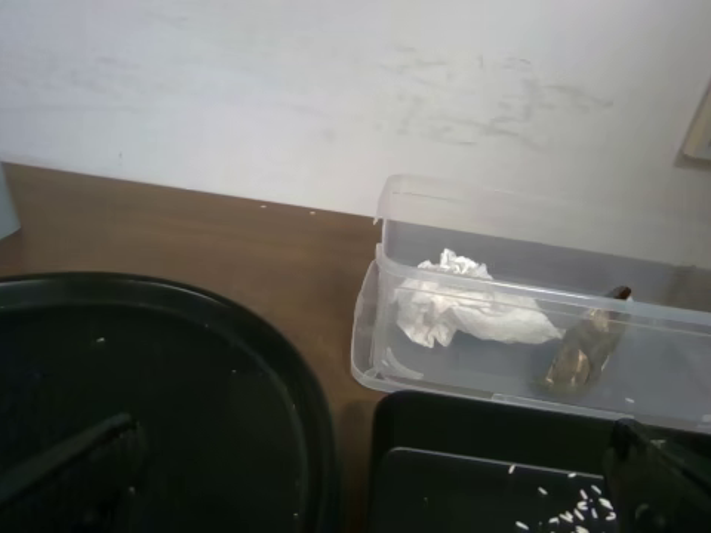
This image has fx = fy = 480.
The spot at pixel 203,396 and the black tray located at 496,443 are 0.194 metres apart.
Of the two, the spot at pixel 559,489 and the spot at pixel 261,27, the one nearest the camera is the spot at pixel 559,489.
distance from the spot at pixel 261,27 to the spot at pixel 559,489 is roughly 0.528 metres
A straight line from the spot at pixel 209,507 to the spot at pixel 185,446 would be 0.045 metres long.
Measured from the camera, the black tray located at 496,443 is 0.299 metres away.
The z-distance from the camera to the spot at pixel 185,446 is 0.289 metres.
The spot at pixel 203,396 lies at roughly 0.326 metres from the camera.
